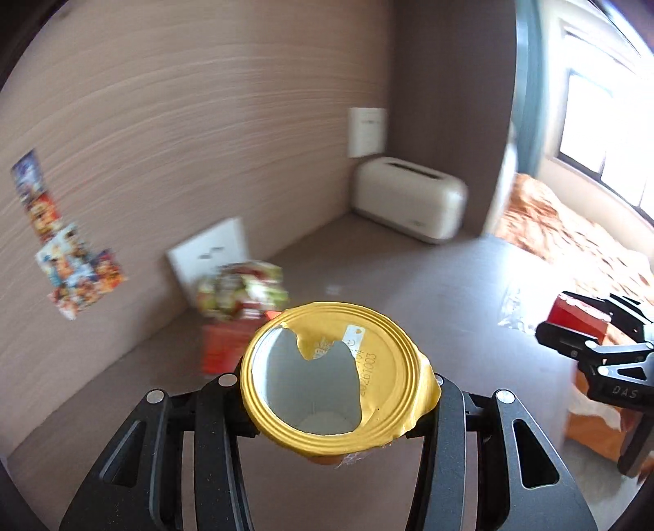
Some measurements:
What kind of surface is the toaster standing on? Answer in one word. Countertop
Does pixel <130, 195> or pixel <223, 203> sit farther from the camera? Pixel <223, 203>
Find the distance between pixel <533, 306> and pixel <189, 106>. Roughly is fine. 47cm
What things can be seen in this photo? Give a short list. Container with torn gold lid, toaster, colourful packet, wall stickers, wall plates, bed, window, black grippers
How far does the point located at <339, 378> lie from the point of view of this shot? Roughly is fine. 8cm
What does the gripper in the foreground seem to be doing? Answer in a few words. Holding a container with a torn foil lid
